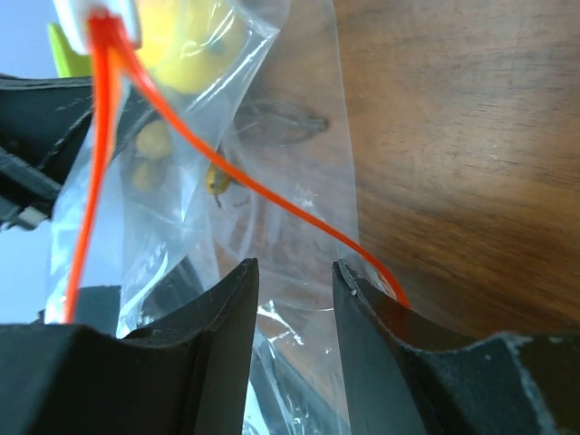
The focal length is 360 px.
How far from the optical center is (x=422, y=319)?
0.084 metres

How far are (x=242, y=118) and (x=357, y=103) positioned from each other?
10.1cm

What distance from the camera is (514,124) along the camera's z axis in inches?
3.60

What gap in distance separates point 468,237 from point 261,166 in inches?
5.18

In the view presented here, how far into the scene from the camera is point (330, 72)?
0.465ft

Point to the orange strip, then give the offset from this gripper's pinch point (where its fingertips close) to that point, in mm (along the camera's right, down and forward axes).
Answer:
(274, 198), offset (-12, -32, 54)

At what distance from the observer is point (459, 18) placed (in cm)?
9.5

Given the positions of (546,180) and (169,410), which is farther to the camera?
(546,180)

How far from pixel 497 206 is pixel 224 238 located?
8.90 inches

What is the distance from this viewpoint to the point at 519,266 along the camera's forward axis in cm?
10.1

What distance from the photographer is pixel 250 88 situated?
0.647ft

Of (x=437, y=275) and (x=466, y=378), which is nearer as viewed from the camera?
(x=466, y=378)

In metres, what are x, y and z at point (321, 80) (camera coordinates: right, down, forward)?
(0.010, -0.059, 0.147)

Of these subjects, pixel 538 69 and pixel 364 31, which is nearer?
pixel 538 69

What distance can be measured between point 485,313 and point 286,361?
0.180 m

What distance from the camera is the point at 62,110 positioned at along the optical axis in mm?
180

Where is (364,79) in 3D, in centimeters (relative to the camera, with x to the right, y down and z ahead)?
(2.4, -5.2, 12.8)

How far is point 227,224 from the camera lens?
0.280 meters
